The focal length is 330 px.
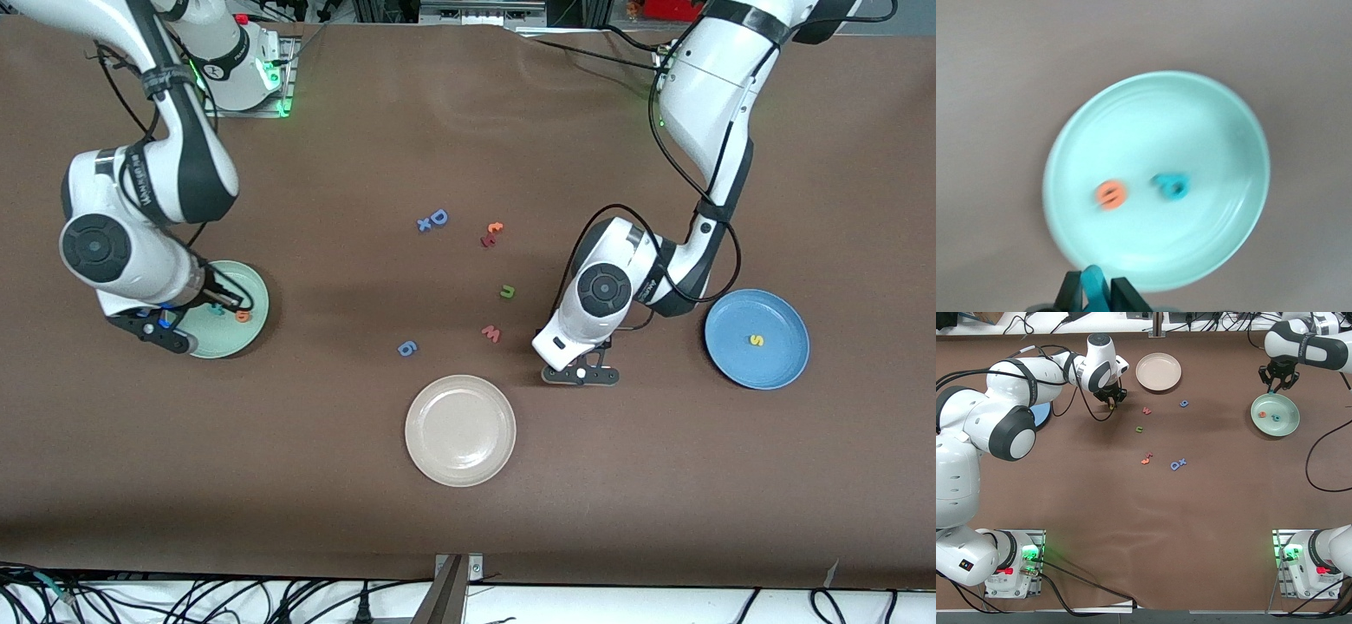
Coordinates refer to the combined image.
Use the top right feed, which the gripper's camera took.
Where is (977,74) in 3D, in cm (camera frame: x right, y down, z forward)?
(-13.3, -6.5, 25.9)

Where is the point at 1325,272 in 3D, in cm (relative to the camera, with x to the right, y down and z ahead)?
(20.8, 13.4, 38.4)

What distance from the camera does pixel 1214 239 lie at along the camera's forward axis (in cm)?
32.8

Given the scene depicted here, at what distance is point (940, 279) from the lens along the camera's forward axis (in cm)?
28.8

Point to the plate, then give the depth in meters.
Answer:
(1190, 129), 0.304 meters

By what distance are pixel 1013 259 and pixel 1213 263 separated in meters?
0.191

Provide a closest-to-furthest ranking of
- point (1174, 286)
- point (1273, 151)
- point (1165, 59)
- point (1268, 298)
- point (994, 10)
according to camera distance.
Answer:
1. point (994, 10)
2. point (1165, 59)
3. point (1174, 286)
4. point (1273, 151)
5. point (1268, 298)

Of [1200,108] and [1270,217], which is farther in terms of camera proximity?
[1270,217]

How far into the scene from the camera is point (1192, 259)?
1.073ft

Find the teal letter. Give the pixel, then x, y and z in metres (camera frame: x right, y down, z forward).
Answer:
(1171, 185), at (0.026, 0.028, 0.311)

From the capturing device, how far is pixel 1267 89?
1.041 feet

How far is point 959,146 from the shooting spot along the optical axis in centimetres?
26.7

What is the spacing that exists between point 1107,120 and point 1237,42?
0.441ft

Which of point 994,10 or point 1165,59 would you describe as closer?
point 994,10

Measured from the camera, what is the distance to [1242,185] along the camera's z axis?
1.053 ft

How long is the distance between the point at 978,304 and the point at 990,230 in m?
0.078

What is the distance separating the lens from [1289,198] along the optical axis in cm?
35.0

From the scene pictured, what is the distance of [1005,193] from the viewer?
284mm

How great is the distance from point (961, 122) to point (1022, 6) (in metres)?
0.105
